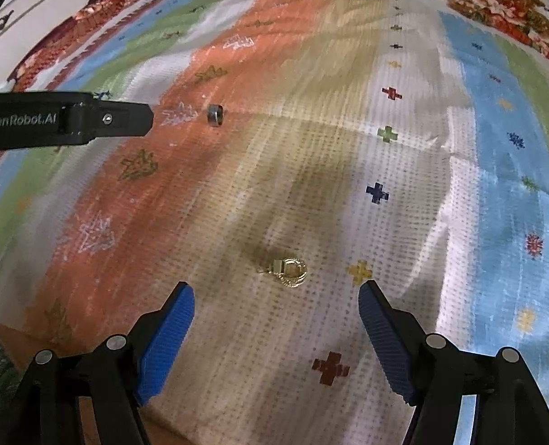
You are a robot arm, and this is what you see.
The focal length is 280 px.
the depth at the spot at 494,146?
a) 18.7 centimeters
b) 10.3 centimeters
a
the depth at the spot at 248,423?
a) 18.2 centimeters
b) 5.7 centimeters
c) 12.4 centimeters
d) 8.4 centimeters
c
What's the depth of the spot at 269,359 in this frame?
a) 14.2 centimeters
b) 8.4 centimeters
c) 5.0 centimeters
a
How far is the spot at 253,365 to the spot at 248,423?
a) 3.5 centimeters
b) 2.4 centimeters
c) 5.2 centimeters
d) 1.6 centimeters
a
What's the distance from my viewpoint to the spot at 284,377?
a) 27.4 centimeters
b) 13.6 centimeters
b
